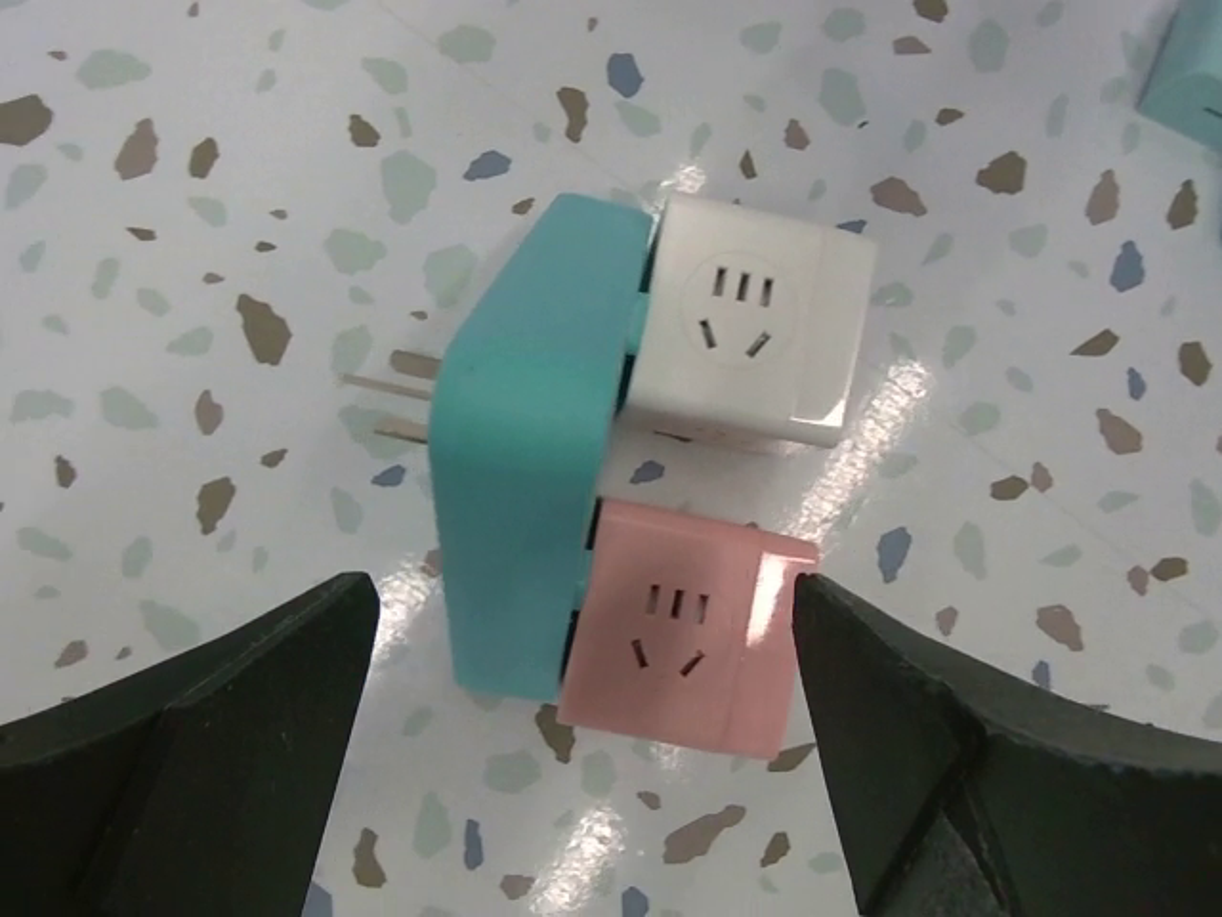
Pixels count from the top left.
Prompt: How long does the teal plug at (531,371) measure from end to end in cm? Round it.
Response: 15

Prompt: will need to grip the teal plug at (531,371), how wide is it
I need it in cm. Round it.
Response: 3

